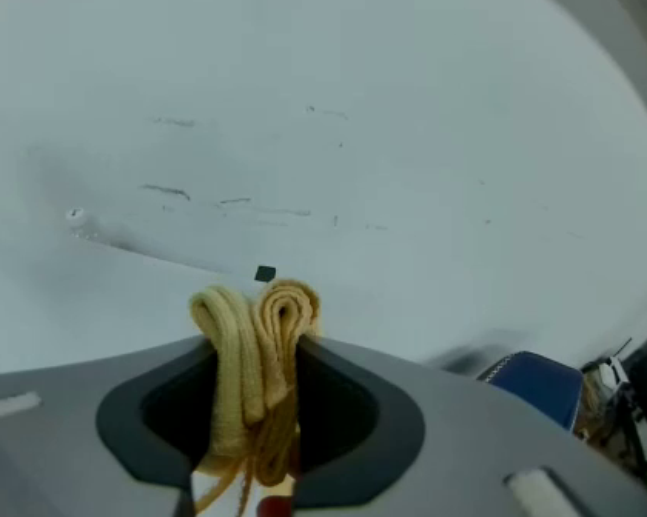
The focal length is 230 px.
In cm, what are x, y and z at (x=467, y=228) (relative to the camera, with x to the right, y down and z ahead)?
(20.6, -3.7, 31.9)

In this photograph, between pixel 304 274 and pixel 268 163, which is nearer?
pixel 268 163

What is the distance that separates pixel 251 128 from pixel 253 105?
2.5 centimetres

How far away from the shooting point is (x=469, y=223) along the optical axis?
1.028 ft

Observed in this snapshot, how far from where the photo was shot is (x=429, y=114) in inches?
8.56

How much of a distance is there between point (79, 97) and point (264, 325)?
1.212ft

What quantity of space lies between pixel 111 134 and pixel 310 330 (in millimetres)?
334

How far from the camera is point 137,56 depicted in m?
0.140

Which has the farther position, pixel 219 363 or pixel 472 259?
pixel 472 259

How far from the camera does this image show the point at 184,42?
0.144 meters

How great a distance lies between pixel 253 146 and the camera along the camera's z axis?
0.229 meters

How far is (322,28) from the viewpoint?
15.7cm

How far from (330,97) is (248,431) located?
262mm

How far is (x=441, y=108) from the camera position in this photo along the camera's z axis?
0.698 feet

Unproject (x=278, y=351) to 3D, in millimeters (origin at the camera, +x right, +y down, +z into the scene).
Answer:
(-18, 39, 94)

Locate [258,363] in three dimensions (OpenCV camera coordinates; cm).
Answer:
(-2.4, 4.2, 8.7)

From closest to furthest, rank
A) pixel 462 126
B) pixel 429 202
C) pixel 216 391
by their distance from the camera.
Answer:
pixel 216 391 < pixel 462 126 < pixel 429 202

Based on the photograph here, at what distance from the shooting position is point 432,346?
1.795 feet

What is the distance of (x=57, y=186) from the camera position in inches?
8.82

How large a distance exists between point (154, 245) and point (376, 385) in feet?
1.264

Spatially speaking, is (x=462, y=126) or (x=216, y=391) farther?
(x=462, y=126)

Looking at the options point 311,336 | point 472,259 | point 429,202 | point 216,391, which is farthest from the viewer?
point 472,259

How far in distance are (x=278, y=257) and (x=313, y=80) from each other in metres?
0.237
